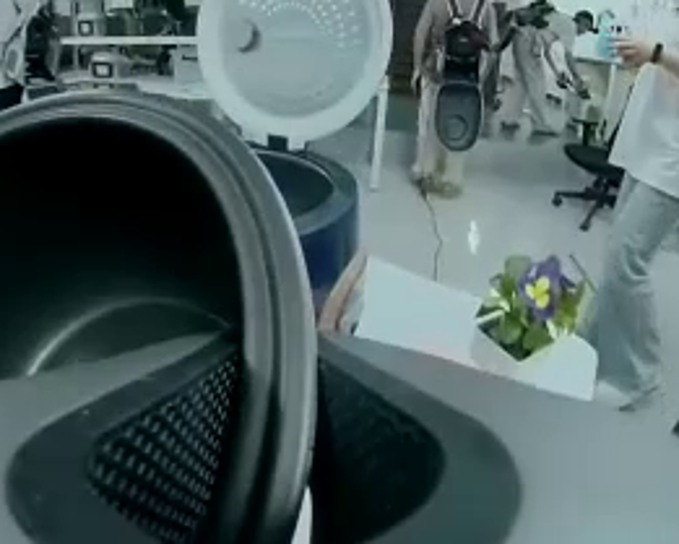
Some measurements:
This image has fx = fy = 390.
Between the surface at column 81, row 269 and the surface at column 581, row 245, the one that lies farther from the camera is the surface at column 581, row 245.
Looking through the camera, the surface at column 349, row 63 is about 0.406 m away.
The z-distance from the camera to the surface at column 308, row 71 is 0.426 m.
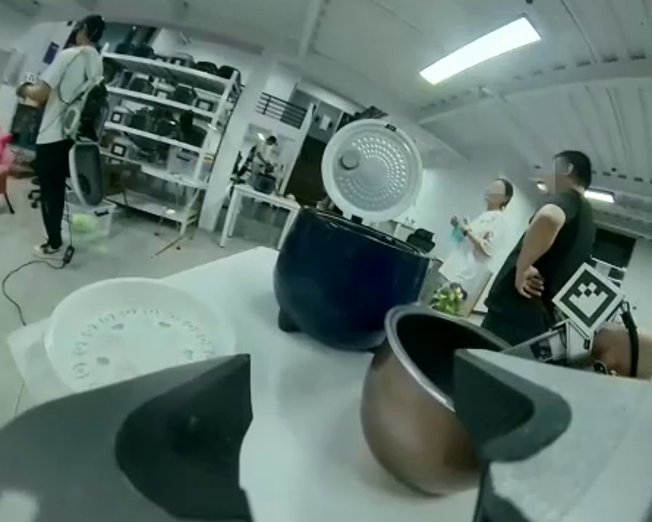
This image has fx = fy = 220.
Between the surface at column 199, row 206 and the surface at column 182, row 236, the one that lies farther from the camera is the surface at column 199, row 206.
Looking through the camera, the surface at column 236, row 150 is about 2.667 m away.
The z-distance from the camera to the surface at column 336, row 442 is 0.212 m.
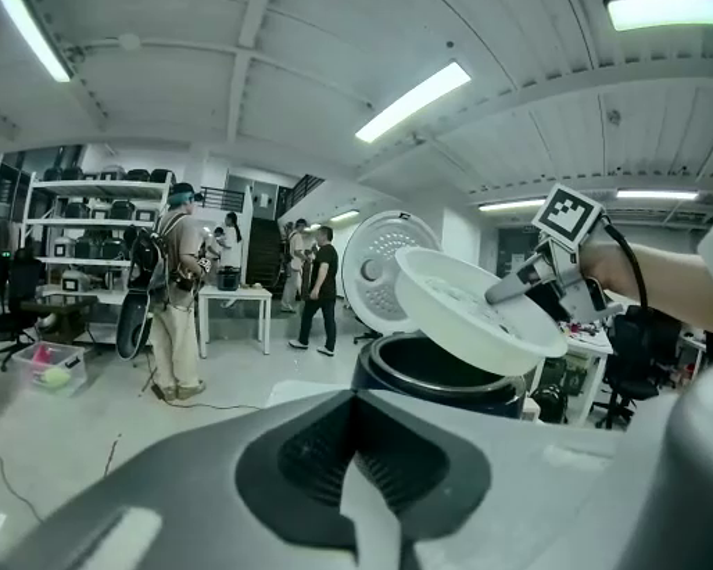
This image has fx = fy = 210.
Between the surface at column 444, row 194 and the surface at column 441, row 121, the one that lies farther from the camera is the surface at column 444, row 194.
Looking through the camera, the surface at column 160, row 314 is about 1.113 m away.
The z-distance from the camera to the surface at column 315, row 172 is 2.970 m.
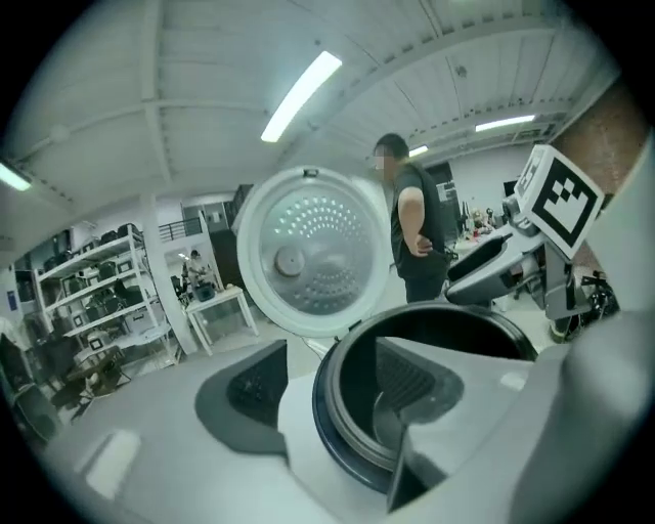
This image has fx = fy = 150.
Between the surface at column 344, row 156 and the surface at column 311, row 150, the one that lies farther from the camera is the surface at column 344, row 156.
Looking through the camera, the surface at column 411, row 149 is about 2.483 m away.
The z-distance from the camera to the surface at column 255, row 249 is 0.179 m.
